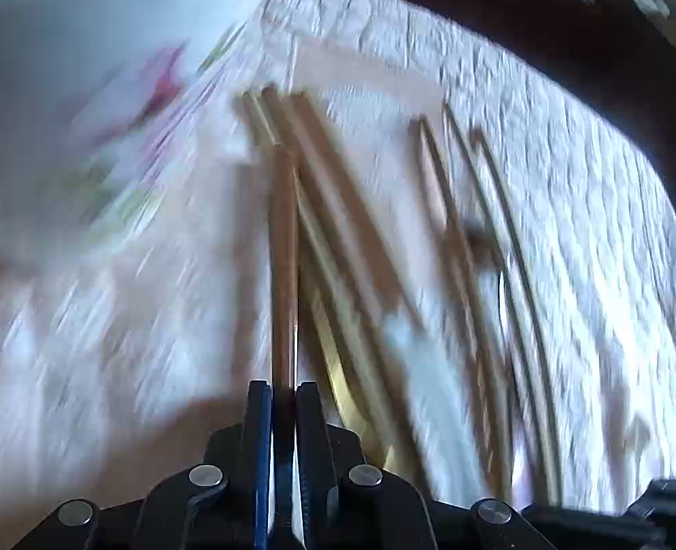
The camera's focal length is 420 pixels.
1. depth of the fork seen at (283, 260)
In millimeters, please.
154 millimeters
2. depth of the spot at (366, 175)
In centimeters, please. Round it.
20 centimeters
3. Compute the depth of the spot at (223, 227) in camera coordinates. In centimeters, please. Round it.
16 centimeters
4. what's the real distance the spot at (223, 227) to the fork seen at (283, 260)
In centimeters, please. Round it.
3 centimeters
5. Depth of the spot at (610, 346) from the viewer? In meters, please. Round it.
0.25 meters
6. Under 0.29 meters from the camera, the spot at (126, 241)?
yes
